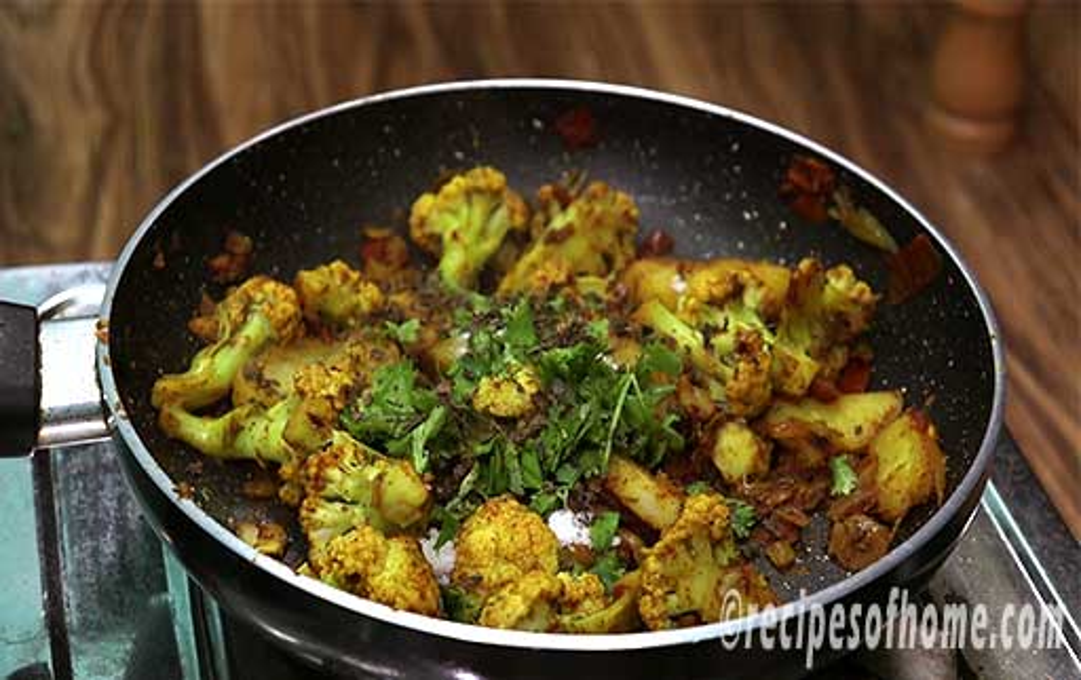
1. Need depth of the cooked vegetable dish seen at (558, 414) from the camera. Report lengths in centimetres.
60.5 centimetres, roughly.
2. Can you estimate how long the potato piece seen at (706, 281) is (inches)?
Around 1.9 inches long.
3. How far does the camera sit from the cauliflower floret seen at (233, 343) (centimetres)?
It's about 63.9 centimetres away.
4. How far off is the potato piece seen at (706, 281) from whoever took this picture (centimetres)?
That's 65.1 centimetres.
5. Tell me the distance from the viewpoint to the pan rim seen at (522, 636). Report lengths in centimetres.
Close to 52.0 centimetres.
